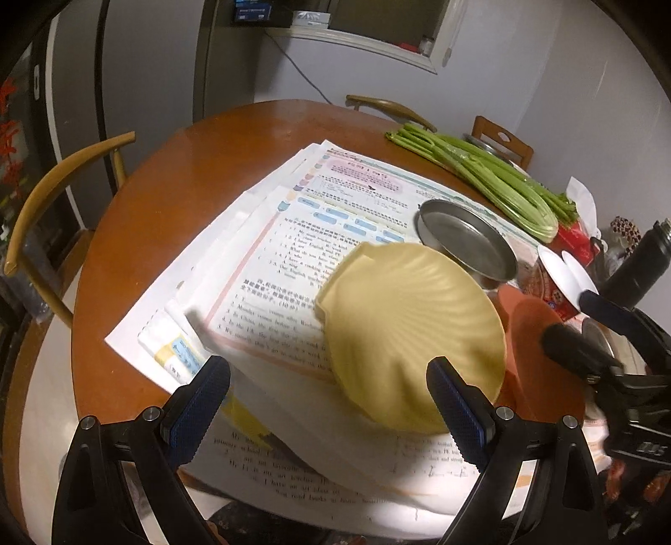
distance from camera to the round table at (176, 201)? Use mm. around 217 mm
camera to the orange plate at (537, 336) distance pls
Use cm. around 18.0 cm
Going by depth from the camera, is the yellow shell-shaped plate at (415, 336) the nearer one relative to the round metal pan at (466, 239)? yep
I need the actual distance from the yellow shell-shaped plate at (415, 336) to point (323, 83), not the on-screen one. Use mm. around 1407 mm
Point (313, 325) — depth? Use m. around 0.170 m
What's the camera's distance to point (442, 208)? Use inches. around 12.0 in
